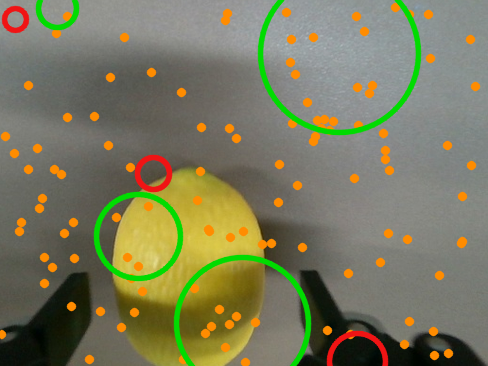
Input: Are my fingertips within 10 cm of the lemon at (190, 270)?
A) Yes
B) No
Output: A
